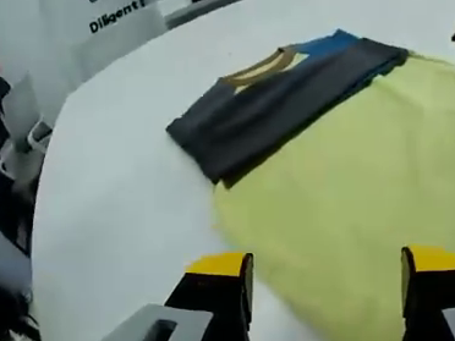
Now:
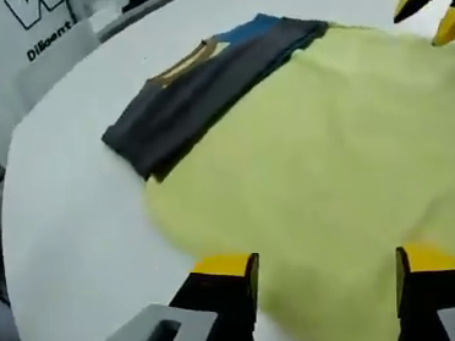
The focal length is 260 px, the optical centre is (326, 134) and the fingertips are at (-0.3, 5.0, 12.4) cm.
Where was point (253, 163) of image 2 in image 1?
[329, 186]
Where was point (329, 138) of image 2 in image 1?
[403, 169]
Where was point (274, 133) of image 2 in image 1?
[352, 159]
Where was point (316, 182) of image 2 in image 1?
[387, 214]
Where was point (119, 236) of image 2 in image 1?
[175, 233]
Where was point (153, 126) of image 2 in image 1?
[225, 129]
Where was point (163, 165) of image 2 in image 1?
[234, 172]
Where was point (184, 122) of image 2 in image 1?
[259, 131]
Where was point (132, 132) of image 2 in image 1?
[201, 131]
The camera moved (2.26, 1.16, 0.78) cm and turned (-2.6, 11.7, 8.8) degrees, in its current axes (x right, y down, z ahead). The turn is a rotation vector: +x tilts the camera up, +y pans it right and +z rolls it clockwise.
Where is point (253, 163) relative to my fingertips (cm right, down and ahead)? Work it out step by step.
Match in image 1: (329, 186)
Lens distortion: small
Corrected for the turn = (329, 186) rotated by (2.6, -11.7, -8.8) degrees = (283, 178)
Parallax in x = 283 - 253 = 30 px
Pixels from centre = 283 - 326 = -43 px
Depth = (focal length * move right - pixels from centre * move ahead) / parallax = (260 * 2.26 - (-43) * 0.78) / 30 = (587.6 - (-33.54)) / 30 = 621.14 / 30 = 20.7 cm
Right of the camera = (x - centre x) * depth / focal length = (253 - 326) * 20.7 / 260 = -5.8 cm
Down from the camera = (y - centre y) * depth / focal length = (163 - 134) * 20.7 / 260 = 2.3 cm
Offset = (right, down, depth) - fingertips = (-5.8, 2.3, 20.7) - (-0.3, 5.0, 12.4) = (-5.5, -2.7, 8.3) cm
Between the fingers? no
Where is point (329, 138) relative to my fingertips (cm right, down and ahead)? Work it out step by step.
Match in image 1: (403, 169)
Lens distortion: too large to triangulate
Depth ~ 20.9 cm
Right of the camera = (x - centre x) * depth / focal length = (329 - 326) * 20.9 / 260 = 0.2 cm
Down from the camera = (y - centre y) * depth / focal length = (138 - 134) * 20.9 / 260 = 0.3 cm
Offset = (right, down, depth) - fingertips = (0.2, 0.3, 20.9) - (-0.3, 5.0, 12.4) = (0.5, -4.7, 8.5) cm
Between the fingers? no
